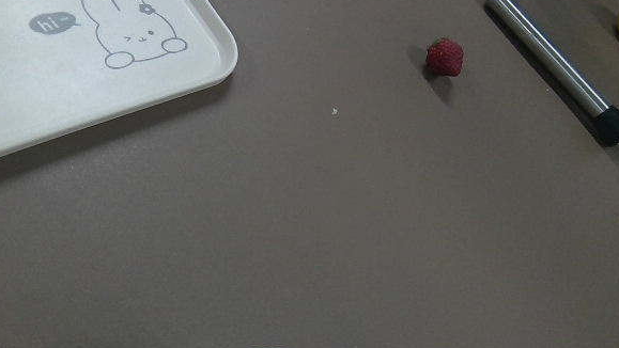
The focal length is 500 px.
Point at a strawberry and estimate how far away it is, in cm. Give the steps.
Position in the image: (446, 57)
Edge pixels: (443, 75), (446, 37)
Size in pixels = √((446 − 443)² + (75 − 37)²) = 38 px
Actual size ≈ 3.3 cm
Depth = focal length × actual size ÷ size in pixels = 500 × 3.3 ÷ 38 = 43.4 cm
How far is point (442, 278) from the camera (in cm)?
34.3
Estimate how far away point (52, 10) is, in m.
0.312
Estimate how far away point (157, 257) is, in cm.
26.8
